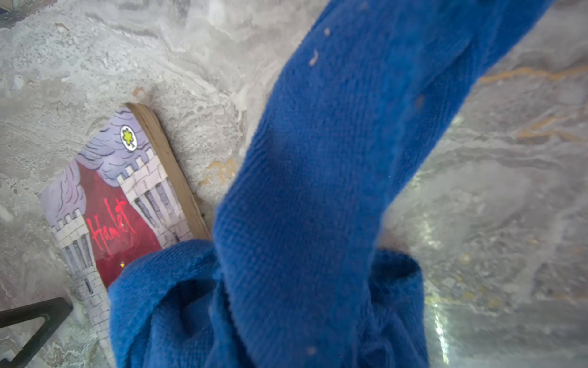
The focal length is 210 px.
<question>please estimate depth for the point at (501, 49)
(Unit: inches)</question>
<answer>Its depth is about 2.8 inches.</answer>
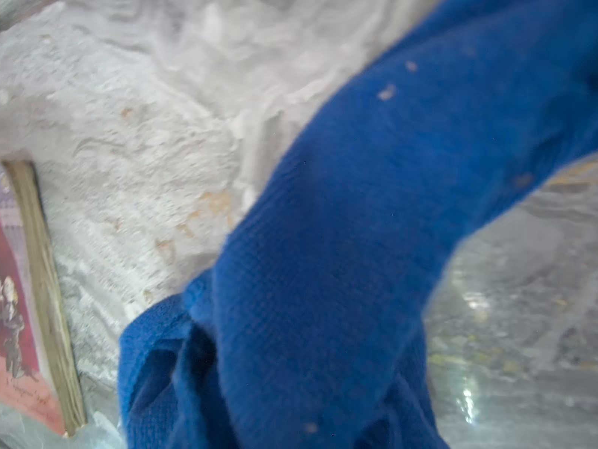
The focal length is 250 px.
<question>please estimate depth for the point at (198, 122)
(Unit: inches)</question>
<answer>Its depth is about 4.8 inches.</answer>
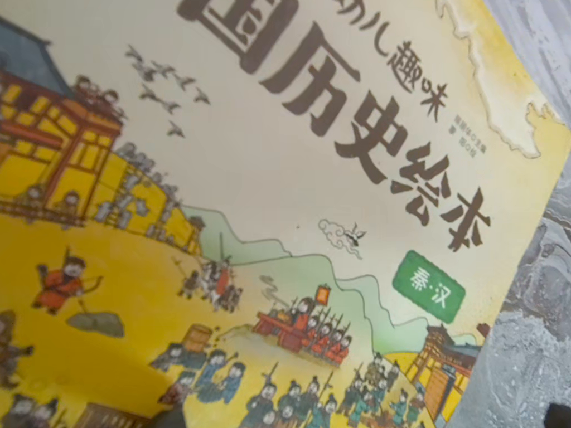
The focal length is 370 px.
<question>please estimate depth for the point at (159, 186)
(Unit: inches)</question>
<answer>Its depth is about 3.9 inches.</answer>
